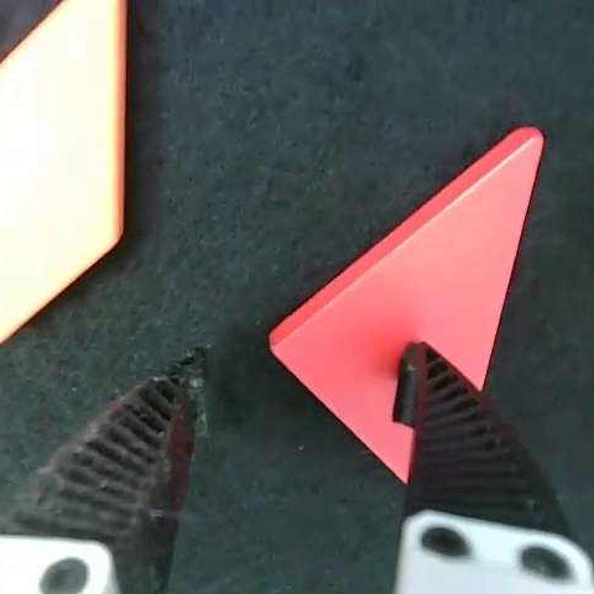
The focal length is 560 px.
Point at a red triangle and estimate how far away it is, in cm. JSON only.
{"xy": [431, 284], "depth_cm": 11.9}
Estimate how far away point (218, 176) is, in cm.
11.2
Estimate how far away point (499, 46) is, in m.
0.106
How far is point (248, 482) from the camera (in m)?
0.140
